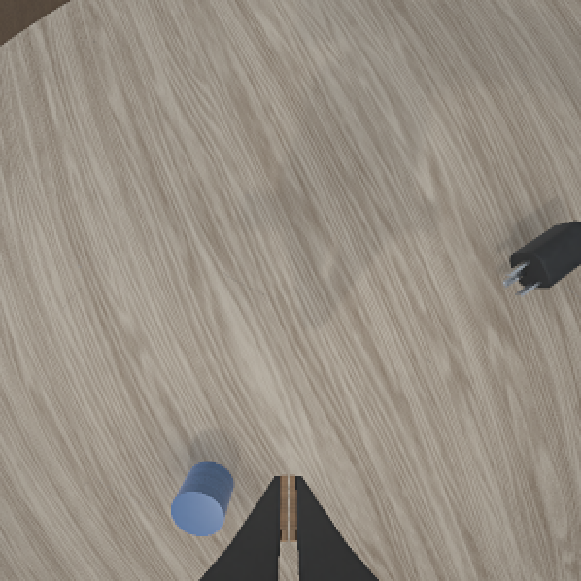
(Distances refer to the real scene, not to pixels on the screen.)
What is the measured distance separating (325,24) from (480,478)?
295 millimetres

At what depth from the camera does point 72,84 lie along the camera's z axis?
0.22 meters

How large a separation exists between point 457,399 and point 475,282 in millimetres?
67

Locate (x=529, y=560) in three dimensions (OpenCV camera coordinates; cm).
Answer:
(17.0, 19.7, 22.4)

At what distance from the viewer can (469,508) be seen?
0.22 m

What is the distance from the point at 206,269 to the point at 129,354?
0.07 meters

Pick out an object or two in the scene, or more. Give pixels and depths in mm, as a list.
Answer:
- plug (550,257): 184 mm
- cylinder (203,500): 186 mm

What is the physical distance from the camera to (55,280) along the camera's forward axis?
0.22 metres

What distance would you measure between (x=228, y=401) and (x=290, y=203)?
0.370 feet

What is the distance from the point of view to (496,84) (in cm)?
21.8

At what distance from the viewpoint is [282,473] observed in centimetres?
22.4

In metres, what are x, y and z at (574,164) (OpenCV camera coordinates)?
(0.183, -0.080, 0.218)

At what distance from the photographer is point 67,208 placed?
22.2 centimetres

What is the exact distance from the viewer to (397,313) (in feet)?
0.73

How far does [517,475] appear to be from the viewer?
0.731 feet
